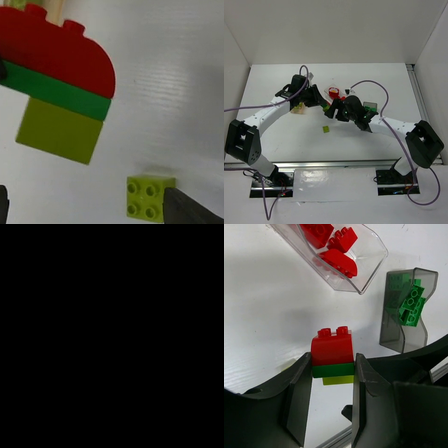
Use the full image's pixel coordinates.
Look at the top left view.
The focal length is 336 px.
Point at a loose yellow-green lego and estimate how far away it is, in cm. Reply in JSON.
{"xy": [151, 197], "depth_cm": 23.9}
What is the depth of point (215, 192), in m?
0.229
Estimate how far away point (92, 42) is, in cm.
12.9
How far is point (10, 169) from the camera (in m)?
0.384
